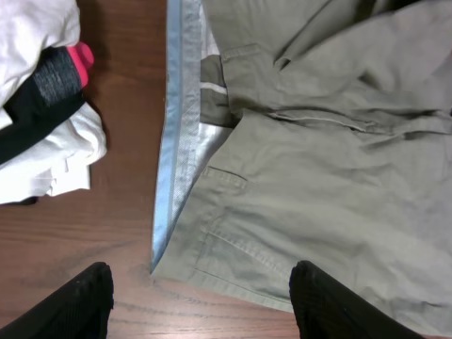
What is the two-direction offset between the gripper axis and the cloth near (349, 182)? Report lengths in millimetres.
180 mm to the right; 107 mm down.

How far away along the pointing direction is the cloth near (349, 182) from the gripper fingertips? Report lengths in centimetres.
Approx. 26.0 cm.

